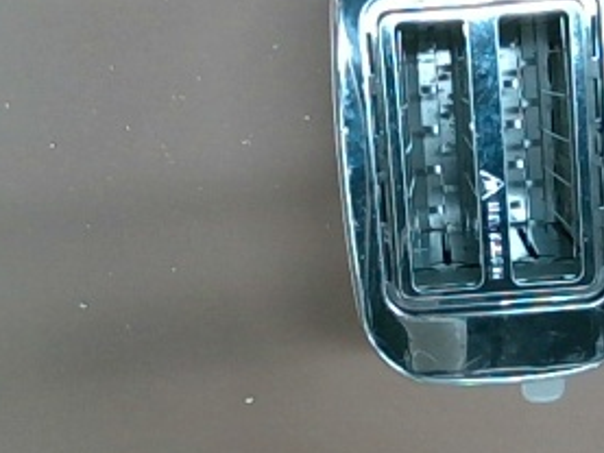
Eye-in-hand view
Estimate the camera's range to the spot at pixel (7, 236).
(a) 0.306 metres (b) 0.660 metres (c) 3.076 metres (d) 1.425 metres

b

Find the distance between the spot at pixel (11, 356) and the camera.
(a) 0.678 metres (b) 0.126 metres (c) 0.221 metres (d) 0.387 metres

a

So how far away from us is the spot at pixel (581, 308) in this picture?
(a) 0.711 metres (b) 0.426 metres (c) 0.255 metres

b

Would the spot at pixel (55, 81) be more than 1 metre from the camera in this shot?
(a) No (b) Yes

a

